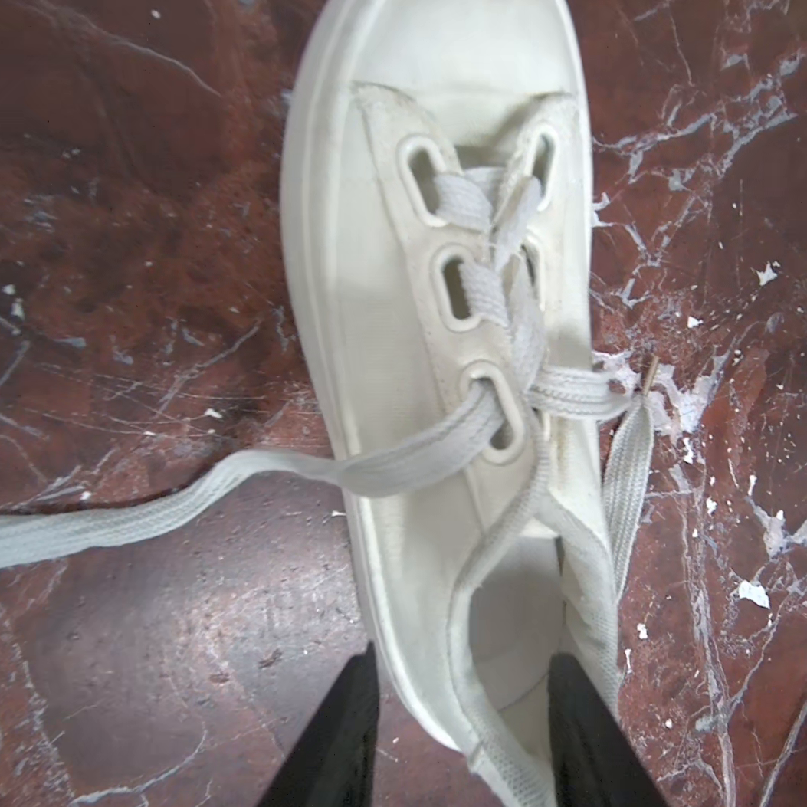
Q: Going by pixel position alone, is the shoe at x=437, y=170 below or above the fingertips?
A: Above.
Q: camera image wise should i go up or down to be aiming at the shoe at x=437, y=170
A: Up.
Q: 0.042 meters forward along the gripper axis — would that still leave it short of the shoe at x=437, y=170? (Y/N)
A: Y.
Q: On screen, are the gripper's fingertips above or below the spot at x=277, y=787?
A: Above.
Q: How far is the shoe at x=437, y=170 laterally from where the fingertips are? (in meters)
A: 0.005 meters to the left.
